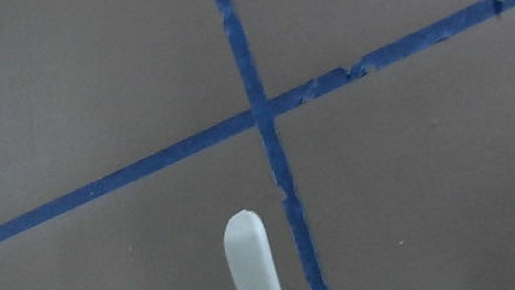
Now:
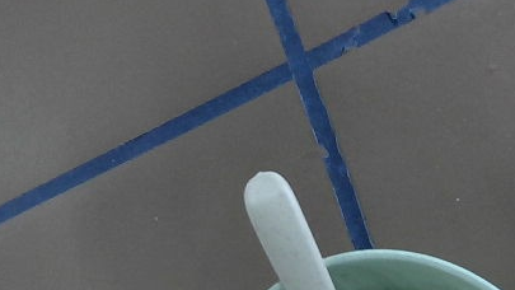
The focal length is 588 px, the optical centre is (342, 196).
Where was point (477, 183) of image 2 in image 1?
[418, 229]
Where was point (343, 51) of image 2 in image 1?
[302, 101]
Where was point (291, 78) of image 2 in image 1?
[254, 124]
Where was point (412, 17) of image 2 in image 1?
[364, 73]
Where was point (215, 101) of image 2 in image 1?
[185, 142]
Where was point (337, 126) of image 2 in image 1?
[295, 171]
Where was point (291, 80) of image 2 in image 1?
[254, 126]
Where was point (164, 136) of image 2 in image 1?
[138, 173]
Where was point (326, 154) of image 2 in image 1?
[284, 196]
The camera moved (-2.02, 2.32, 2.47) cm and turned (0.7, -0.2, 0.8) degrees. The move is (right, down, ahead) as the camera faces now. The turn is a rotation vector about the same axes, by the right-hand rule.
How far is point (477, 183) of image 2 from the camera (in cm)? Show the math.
In image 1: (418, 229)
Lens distortion: small
Without the rotation = (418, 229) rotated by (-0.7, 0.2, -0.8) degrees = (421, 235)
Shift in x = 421 − 477 = -56 px
Pixels from centre = 421 − 342 = 79 px
Depth = (focal length × move right − pixels from centre × move ahead) ÷ shift = (588 × (-2.02) − 79 × 2.47) ÷ (-56) = (-1187.76 − 195.13) ÷ (-56) = -1382.89 ÷ (-56) = 24.7 cm
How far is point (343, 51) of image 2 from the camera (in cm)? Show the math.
In image 1: (302, 101)
Lens distortion: small
Without the rotation = (302, 101) rotated by (-0.7, 0.2, -0.8) degrees = (303, 109)
Shift in y = 109 − 51 = 58 px
Pixels from centre = 109 − 196 = -87 px
Depth = (focal length × move down − pixels from centre × move ahead) ÷ shift = (588 × 2.32 − (-87) × 2.47) ÷ 58 = (1364.16 − (-214.89)) ÷ 58 = 1579.05 ÷ 58 = 27.2 cm
